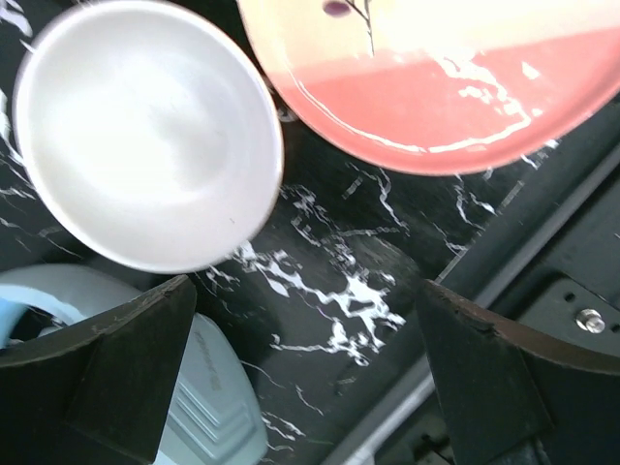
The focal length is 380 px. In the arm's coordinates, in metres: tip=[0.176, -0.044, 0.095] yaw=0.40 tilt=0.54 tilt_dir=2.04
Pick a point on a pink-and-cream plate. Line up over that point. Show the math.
Pink-and-cream plate: at (436, 87)
Where the gripper would land: (314, 221)
Error right in the image ≈ 0.062 m
Error up in the image ≈ 0.077 m
Image right, in the arm's axes = (cos(yaw), sin(yaw)) = (cos(0.40), sin(0.40)) = (0.921, 0.389)
Image up, in the arm's axes = (-sin(yaw), cos(yaw)) = (-0.389, 0.921)
Move = error right · image right + error up · image up = 0.062 · (0.921, 0.389) + 0.077 · (-0.389, 0.921) = (0.027, 0.095) m
New position = tip + move = (0.176, -0.044) + (0.027, 0.095) = (0.203, 0.051) m
Distance to move = √(0.027² + 0.095²) = 0.099 m
Lined up already (within 0.02 m)? 0.099 ≥ 0.02, so no
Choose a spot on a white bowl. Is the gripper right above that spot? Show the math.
White bowl: at (145, 136)
Where the gripper would land: (314, 221)
Error right in the image ≈ -0.092 m
Error up in the image ≈ 0.051 m
Image right, in the arm's axes = (cos(yaw), sin(yaw)) = (cos(0.40), sin(0.40)) = (0.921, 0.389)
Image up, in the arm's axes = (-sin(yaw), cos(yaw)) = (-0.389, 0.921)
Move = error right · image right + error up · image up = -0.092 · (0.921, 0.389) + 0.051 · (-0.389, 0.921) = (-0.105, 0.011) m
New position = tip + move = (0.176, -0.044) + (-0.105, 0.011) = (0.071, -0.033) m
Distance to move = √((-0.105)² + 0.011²) = 0.106 m
Lined up (within 0.02 m)? 0.106 ≥ 0.02, so no
